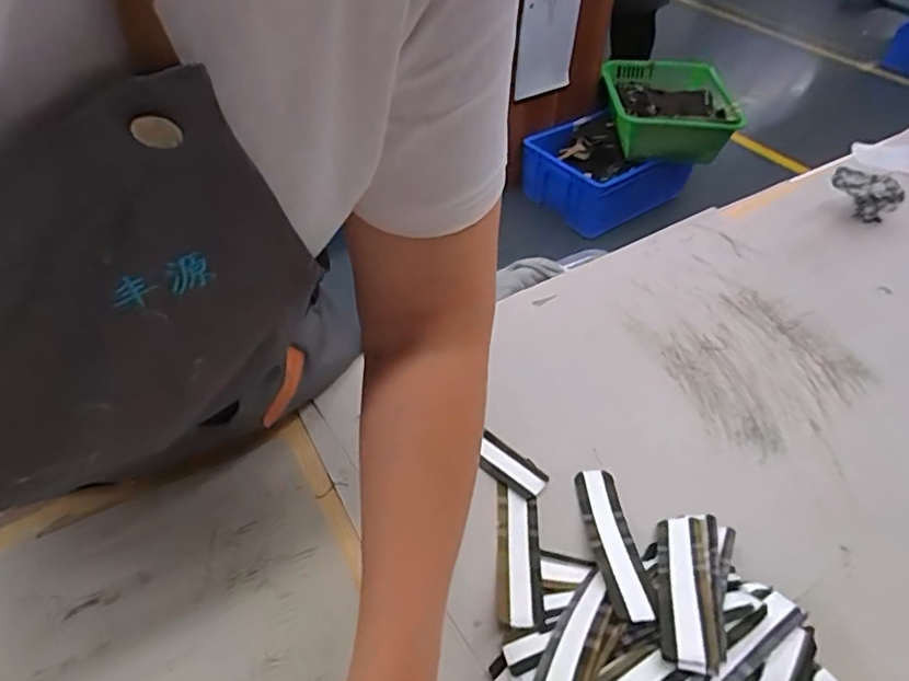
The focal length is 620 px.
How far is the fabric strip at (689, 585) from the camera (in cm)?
42.4
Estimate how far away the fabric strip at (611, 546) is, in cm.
46.1
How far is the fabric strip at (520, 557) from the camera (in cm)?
46.8
